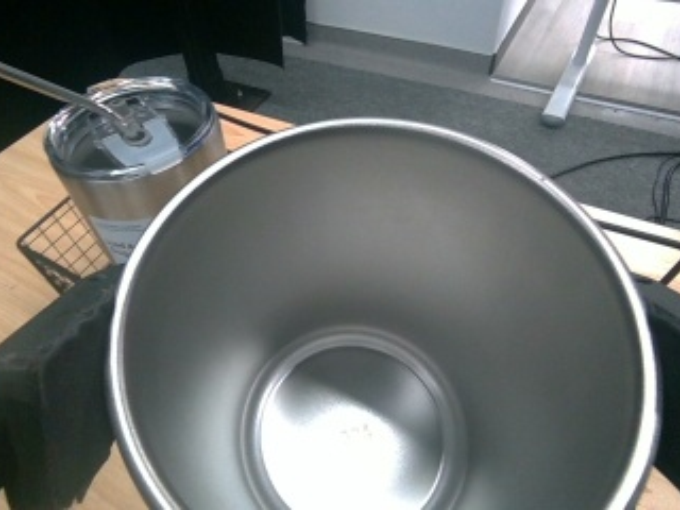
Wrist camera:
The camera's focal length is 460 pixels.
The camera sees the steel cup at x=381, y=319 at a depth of 10.9 cm.
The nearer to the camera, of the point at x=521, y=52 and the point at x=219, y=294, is the point at x=219, y=294.
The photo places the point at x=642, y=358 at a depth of 6.7 cm.
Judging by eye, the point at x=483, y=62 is 166.4 cm from the camera.
